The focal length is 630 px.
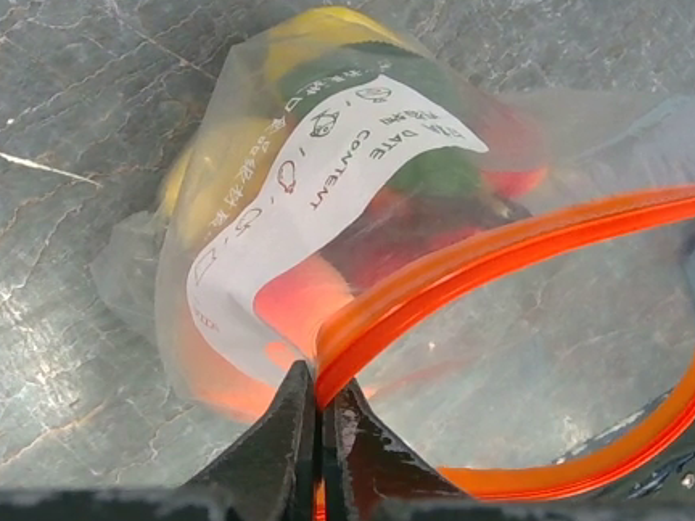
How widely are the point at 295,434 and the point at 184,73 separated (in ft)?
0.893

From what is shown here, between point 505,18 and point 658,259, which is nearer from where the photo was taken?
point 505,18

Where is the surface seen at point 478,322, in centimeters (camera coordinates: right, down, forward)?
(8.5, 4.0, 40.8)

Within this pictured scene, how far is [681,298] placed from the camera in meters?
0.470

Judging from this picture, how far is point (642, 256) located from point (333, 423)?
0.410 m

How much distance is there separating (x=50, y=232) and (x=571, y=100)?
323mm

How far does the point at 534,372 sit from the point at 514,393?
2.1 centimetres

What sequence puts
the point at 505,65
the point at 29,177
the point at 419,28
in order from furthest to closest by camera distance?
the point at 505,65, the point at 419,28, the point at 29,177

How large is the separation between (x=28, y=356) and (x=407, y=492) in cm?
29.5

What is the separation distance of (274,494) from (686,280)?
475 mm

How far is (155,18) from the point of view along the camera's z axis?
31.7cm

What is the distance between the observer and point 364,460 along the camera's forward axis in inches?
3.35

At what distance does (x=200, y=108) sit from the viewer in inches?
12.99

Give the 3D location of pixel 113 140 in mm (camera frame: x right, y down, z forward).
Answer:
(-119, -61, 317)

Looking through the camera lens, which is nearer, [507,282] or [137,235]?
[137,235]

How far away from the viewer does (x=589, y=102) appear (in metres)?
0.417

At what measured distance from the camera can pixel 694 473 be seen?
491mm

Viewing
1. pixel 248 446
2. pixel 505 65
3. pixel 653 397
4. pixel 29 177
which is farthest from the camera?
pixel 653 397

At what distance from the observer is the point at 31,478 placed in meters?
0.321

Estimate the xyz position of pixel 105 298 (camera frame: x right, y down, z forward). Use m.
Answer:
(-0.127, 0.020, 0.324)

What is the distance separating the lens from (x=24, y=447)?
12.50 inches

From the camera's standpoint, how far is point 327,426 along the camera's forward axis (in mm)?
103

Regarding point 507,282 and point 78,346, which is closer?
point 78,346
